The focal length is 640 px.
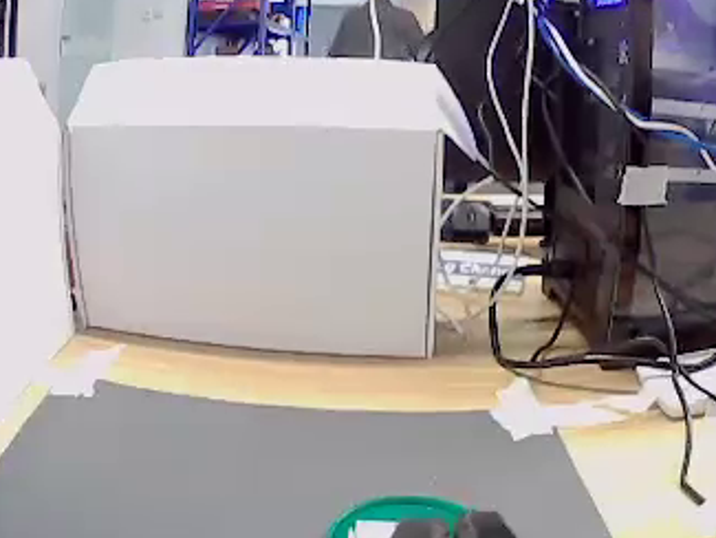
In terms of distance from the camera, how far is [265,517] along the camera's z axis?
317mm

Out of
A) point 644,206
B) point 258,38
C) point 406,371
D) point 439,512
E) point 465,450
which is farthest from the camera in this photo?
point 258,38

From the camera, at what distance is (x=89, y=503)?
292 millimetres

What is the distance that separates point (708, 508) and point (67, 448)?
41.5cm

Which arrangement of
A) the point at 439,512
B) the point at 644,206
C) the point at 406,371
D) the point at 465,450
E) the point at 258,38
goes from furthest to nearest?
the point at 258,38
the point at 406,371
the point at 644,206
the point at 465,450
the point at 439,512

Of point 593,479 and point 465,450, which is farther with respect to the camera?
point 465,450

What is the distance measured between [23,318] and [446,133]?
1.302ft

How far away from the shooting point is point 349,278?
0.515m

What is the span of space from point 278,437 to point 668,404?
28.3 centimetres

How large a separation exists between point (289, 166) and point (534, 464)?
289 millimetres

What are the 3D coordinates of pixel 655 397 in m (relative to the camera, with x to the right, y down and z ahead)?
(0.222, 0.107, 0.424)

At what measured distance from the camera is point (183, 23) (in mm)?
3994

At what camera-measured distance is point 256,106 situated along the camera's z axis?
48.6cm

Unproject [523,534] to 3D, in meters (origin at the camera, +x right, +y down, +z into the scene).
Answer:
(0.083, 0.152, 0.299)

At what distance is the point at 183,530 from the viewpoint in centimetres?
29.1

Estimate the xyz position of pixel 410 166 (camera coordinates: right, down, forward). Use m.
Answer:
(0.041, -0.079, 0.482)

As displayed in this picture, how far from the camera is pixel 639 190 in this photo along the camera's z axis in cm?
44.6

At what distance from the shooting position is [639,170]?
440 mm

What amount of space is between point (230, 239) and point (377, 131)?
151 mm

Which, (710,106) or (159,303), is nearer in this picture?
(710,106)

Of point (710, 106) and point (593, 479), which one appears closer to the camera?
point (593, 479)

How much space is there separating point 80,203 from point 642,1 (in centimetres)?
51.1

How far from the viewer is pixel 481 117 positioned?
0.601m
